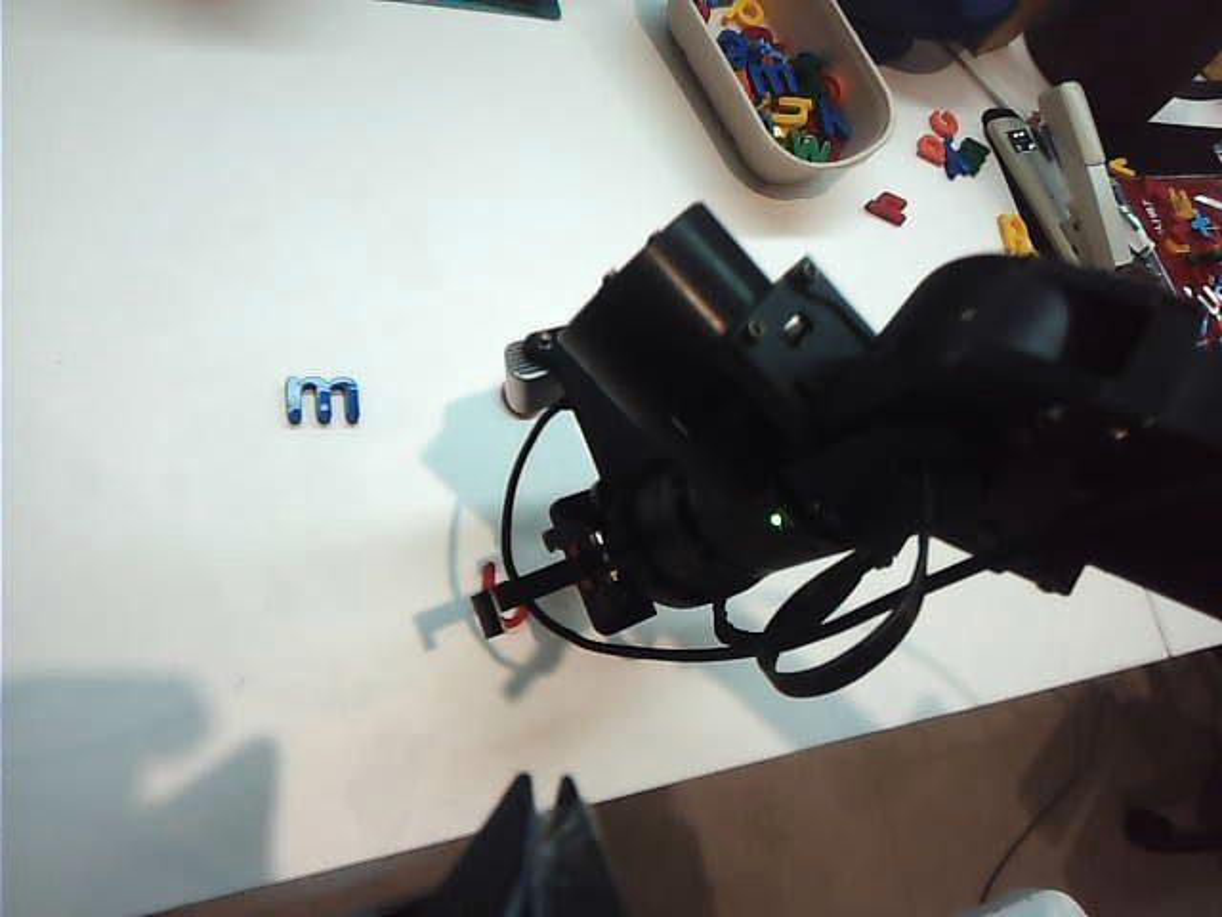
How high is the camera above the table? approx. 42.4 cm
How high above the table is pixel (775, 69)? approx. 2.5 cm
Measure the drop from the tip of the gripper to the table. approx. 32.5 cm
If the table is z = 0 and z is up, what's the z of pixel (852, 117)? approx. 3.1 cm
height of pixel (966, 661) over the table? approx. 0.0 cm
